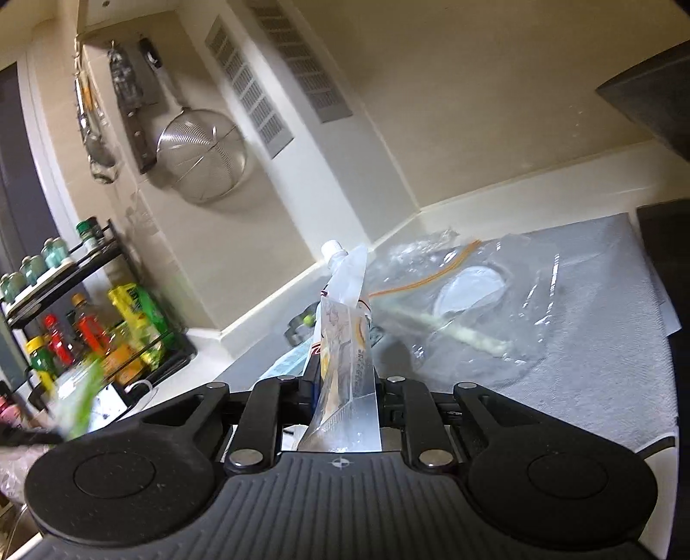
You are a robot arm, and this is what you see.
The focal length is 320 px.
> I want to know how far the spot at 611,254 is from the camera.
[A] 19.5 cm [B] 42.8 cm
A
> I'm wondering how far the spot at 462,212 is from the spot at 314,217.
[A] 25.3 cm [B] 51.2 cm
A
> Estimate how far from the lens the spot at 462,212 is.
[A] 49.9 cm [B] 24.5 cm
A
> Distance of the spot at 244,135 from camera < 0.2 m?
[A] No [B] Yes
A
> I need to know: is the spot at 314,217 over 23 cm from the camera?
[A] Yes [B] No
A
